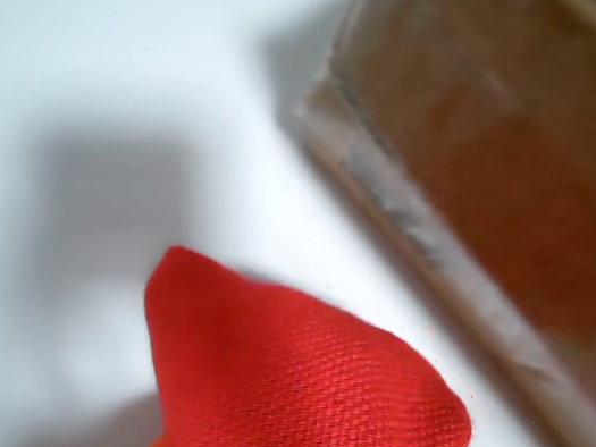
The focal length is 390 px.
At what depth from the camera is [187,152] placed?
10.0 cm

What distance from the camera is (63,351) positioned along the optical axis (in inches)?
3.47

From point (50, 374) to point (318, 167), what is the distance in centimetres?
8.1

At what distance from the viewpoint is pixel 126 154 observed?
9.7 cm

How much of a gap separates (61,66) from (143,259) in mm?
51

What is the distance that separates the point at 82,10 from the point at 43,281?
0.221ft

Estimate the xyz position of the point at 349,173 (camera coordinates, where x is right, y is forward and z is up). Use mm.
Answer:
(13, 98, 12)

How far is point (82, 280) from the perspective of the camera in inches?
3.60

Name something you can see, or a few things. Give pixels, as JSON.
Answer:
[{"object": "red bag", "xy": [300, 406]}, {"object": "box wall", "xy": [437, 252]}]

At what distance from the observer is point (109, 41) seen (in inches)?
3.91

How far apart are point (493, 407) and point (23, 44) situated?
15.2 centimetres

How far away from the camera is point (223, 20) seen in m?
0.11

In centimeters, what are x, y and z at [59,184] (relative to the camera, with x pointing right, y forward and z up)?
(-5.6, 9.3, 0.9)

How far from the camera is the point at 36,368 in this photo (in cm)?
8.7

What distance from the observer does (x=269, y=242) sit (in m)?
0.10
